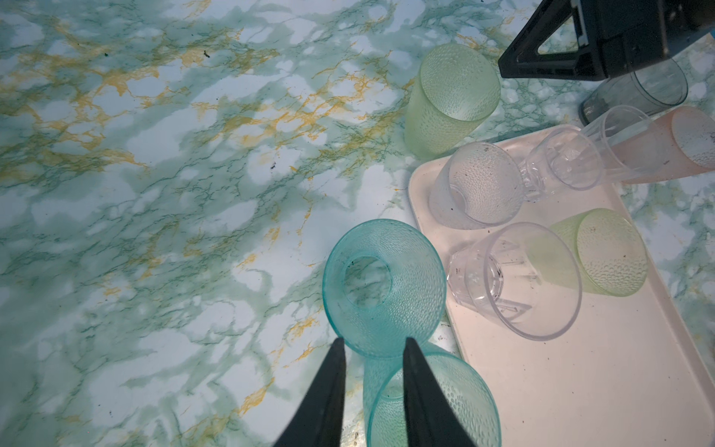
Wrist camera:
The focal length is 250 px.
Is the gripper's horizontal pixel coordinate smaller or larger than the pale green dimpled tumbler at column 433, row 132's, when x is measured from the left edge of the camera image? smaller
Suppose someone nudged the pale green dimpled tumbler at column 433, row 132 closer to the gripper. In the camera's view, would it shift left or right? left
